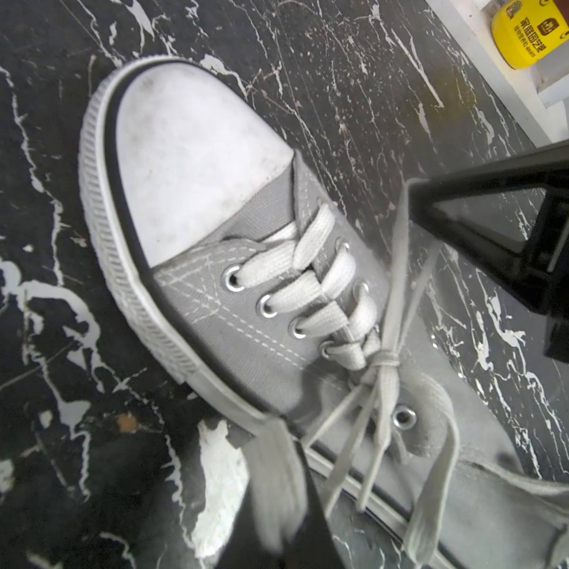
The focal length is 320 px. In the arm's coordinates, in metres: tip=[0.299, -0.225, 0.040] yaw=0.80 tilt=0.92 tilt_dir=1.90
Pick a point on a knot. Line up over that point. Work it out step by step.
Knot: pixel (385, 363)
Spot straight below the gripper: (238, 442)
Error right in the image ≈ 0.046 m
Error up in the image ≈ 0.027 m
Image right, in the arm's axes = (cos(yaw), sin(yaw)) = (cos(0.80), sin(0.80)) = (0.697, 0.717)
Image up, in the arm's axes = (-sin(yaw), cos(yaw)) = (-0.717, 0.697)
Move = error right × image right + error up × image up = 0.046 × (0.697, 0.717) + 0.027 × (-0.717, 0.697) = (0.013, 0.052) m
New position = tip + move = (0.299, -0.225) + (0.013, 0.052) = (0.312, -0.173) m
Distance to move = √(0.013² + 0.052²) = 0.054 m
Already lined up (within 0.02 m)? 0.054 ≥ 0.02, so no
